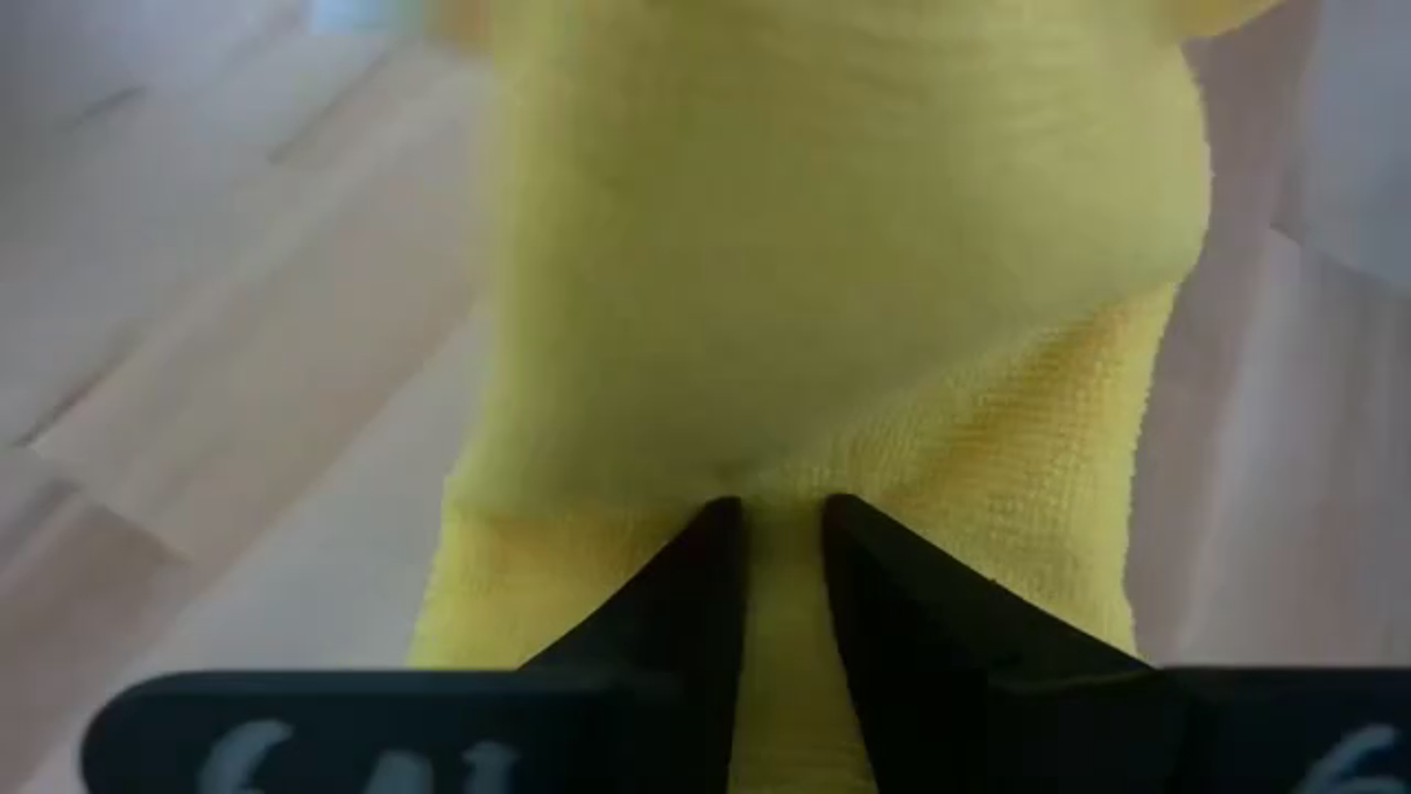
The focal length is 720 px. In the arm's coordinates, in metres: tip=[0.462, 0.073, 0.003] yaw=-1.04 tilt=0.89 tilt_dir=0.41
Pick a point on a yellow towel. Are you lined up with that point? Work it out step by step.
Yellow towel: at (962, 285)
Going straight down, the gripper lands at: (777, 528)
Error right in the image ≈ 0.029 m
Error up in the image ≈ 0.038 m
Image right, in the arm's axes = (cos(yaw), sin(yaw)) = (cos(-1.04), sin(-1.04)) = (0.506, -0.862)
Image up, in the arm's axes = (-sin(yaw), cos(yaw)) = (0.862, 0.506)
Move = error right · image right + error up · image up = 0.029 · (0.506, -0.862) + 0.038 · (0.862, 0.506) = (0.047, -0.006) m
New position = tip + move = (0.462, 0.073) + (0.047, -0.006) = (0.509, 0.067) m
Distance to move = √(0.047² + (-0.006)²) = 0.047 m
Lined up (within 0.02 m)? 0.047 ≥ 0.02, so no
